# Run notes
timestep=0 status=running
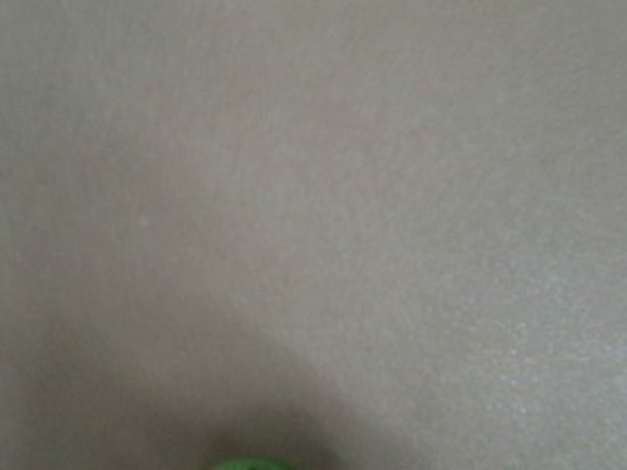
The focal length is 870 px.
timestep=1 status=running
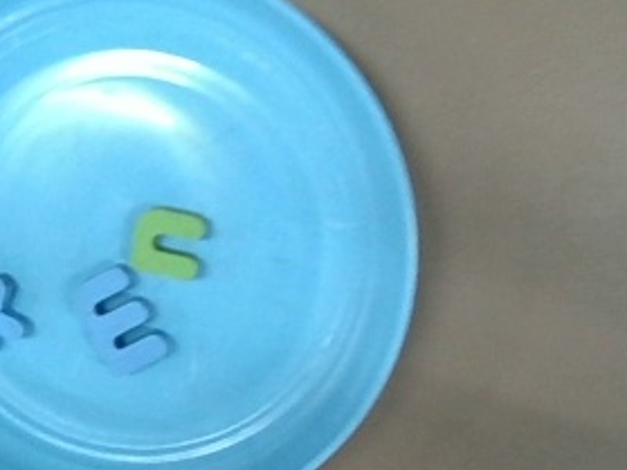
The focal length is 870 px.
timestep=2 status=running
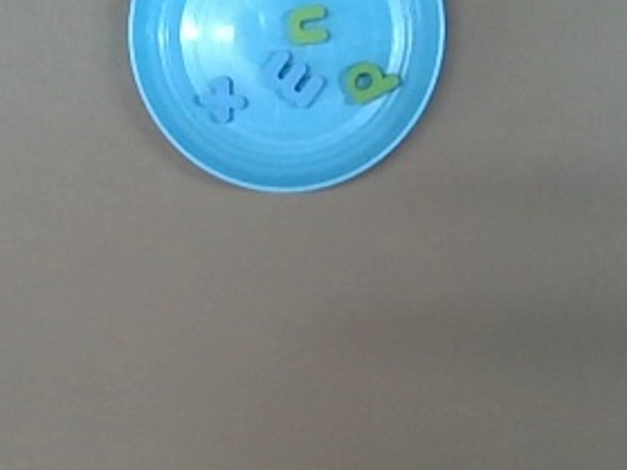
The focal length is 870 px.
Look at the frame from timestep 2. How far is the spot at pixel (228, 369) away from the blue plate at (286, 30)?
0.237 m

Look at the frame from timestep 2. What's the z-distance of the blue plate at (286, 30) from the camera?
0.574 m

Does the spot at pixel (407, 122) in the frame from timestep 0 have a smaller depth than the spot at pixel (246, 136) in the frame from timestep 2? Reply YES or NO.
YES

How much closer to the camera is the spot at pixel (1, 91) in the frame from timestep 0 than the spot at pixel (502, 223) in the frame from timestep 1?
0.157 m

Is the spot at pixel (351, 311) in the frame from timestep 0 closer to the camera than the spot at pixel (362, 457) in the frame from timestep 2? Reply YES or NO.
YES

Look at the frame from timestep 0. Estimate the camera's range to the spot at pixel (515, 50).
0.160 m

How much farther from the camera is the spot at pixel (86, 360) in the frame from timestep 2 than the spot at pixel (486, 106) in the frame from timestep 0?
0.450 m

